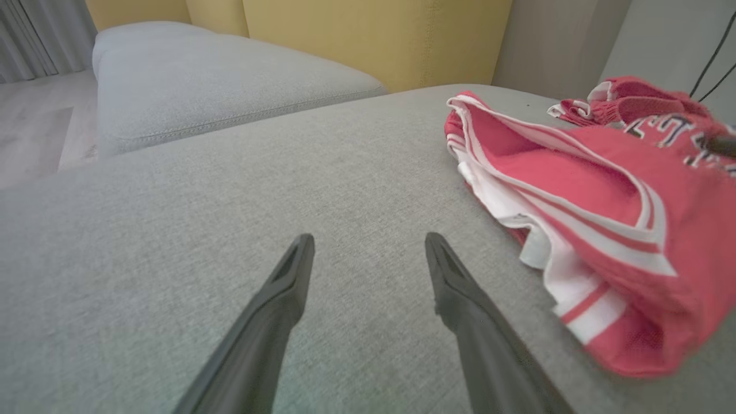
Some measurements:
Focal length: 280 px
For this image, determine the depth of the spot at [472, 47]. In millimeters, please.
About 666 millimeters

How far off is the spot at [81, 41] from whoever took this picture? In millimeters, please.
About 2199 millimeters

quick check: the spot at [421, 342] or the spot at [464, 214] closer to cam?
The spot at [421, 342]

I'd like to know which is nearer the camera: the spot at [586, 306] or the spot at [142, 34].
The spot at [586, 306]

